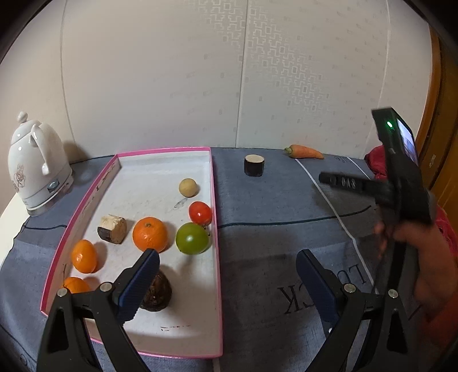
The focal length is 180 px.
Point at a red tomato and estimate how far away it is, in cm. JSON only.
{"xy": [201, 215], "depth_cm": 19.6}
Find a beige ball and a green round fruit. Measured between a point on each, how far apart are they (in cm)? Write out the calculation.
Beige ball: pixel (188, 187), depth ≈ 23.2 cm
Green round fruit: pixel (191, 239), depth ≈ 16.2 cm
Gap in the image plane ≈ 5.7 cm
Depth gap = 23.2 - 16.2 = 7.0 cm
Distance = √(gap in the image plane² + depth gap²) = √(5.7² + 7.0²) = 9.0 cm
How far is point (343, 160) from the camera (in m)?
0.382
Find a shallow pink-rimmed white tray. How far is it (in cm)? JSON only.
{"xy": [137, 185], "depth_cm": 26.0}
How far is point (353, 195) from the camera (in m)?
0.273
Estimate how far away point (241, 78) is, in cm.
27.2
